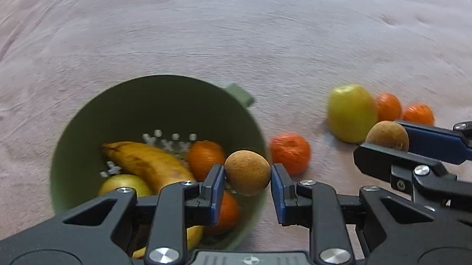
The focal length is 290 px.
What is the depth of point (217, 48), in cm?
44.1
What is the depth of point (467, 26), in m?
0.57
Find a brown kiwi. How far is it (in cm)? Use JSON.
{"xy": [248, 172], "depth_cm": 14.4}
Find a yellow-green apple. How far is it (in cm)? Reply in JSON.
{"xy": [350, 112], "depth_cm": 31.0}
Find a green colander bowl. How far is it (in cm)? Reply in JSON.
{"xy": [92, 122], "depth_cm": 26.0}
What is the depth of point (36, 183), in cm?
26.4
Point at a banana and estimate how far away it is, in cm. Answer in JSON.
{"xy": [147, 163], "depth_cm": 25.3}
